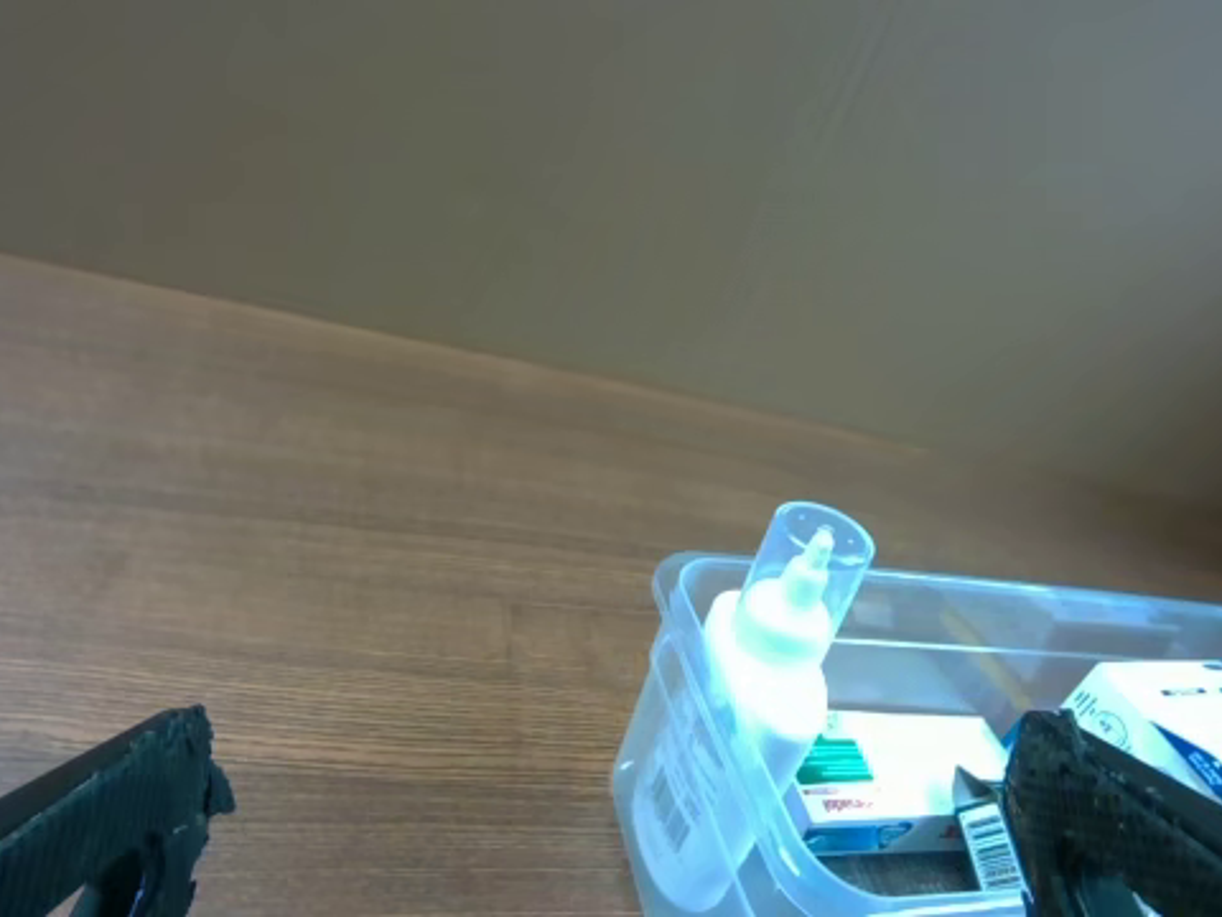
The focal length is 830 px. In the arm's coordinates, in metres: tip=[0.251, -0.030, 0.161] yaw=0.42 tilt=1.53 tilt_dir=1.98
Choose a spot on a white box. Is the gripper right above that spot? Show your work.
White box: pixel (871, 793)
Going straight down, the gripper lands: below the image
Error right in the image ~ 0.147 m
Error up in the image ~ 0.142 m
Image right, in the arm's axes = (cos(yaw), sin(yaw)) = (cos(0.42), sin(0.42)) = (0.913, 0.408)
Image up, in the arm's axes = (-sin(yaw), cos(yaw)) = (-0.408, 0.913)
Move = error right * image right + error up * image up = 0.147 * (0.913, 0.408) + 0.142 * (-0.408, 0.913) = (0.076, 0.190) m
Goal = tip + move = (0.251, -0.030) + (0.076, 0.190) = (0.327, 0.160) m
Length of the move = sqrt(0.076**2 + 0.190**2) = 0.205 m
Lined up (within 0.02 m)? 0.205 >= 0.02, so no
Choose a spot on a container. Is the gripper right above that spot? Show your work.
Container: pixel (955, 645)
Going straight down, the gripper lands: below the image
Error right in the image ~ 0.183 m
Error up in the image ~ 0.196 m
Image right, in the arm's axes = (cos(yaw), sin(yaw)) = (cos(0.42), sin(0.42)) = (0.913, 0.408)
Image up, in the arm's axes = (-sin(yaw), cos(yaw)) = (-0.408, 0.913)
Move = error right * image right + error up * image up = 0.183 * (0.913, 0.408) + 0.196 * (-0.408, 0.913) = (0.087, 0.254) m
Goal = tip + move = (0.251, -0.030) + (0.087, 0.254) = (0.338, 0.224) m
Length of the move = sqrt(0.087**2 + 0.254**2) = 0.268 m
Lined up (within 0.02 m)? 0.268 >= 0.02, so no
